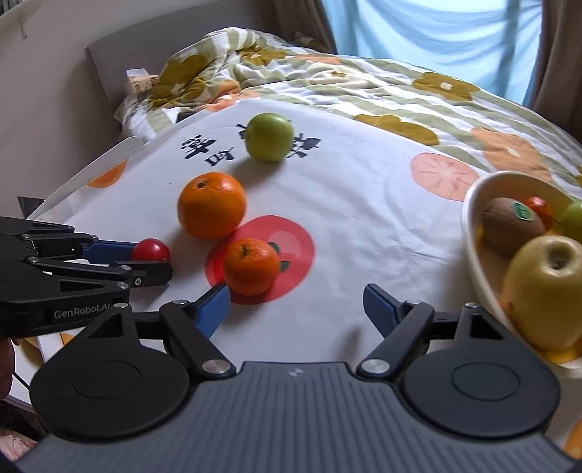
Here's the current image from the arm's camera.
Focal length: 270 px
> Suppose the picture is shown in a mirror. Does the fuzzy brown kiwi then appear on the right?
no
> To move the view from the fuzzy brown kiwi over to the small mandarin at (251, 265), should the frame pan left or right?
left
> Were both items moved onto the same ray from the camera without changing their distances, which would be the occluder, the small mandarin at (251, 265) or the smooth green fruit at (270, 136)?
the small mandarin
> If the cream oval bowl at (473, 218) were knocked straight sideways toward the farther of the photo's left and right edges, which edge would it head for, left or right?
left
